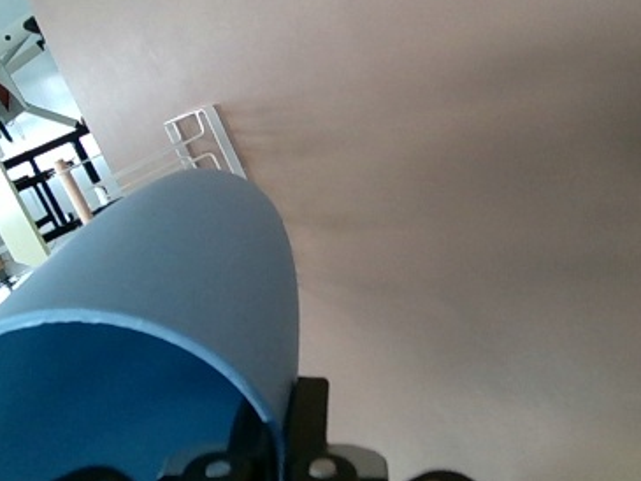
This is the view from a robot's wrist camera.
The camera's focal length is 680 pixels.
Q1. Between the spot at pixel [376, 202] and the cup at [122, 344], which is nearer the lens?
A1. The cup at [122, 344]

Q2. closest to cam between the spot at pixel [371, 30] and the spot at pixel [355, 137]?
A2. The spot at pixel [371, 30]

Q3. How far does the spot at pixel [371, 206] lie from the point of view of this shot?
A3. 64.5 cm

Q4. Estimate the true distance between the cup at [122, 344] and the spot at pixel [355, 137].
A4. 42.8 cm

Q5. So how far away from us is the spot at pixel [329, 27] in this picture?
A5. 55.7 cm

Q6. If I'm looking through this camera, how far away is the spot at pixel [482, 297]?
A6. 58.7 cm

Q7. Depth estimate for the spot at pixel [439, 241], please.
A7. 59.4 cm

